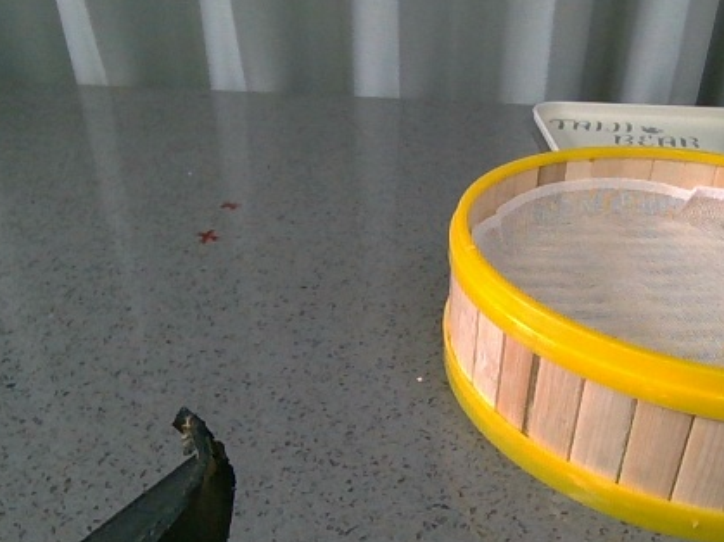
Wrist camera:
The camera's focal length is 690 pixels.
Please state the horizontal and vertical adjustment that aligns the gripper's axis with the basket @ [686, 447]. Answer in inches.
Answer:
2.6 inches to the right; 2.9 inches down
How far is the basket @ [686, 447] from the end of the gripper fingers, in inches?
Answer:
roughly 5.3 inches
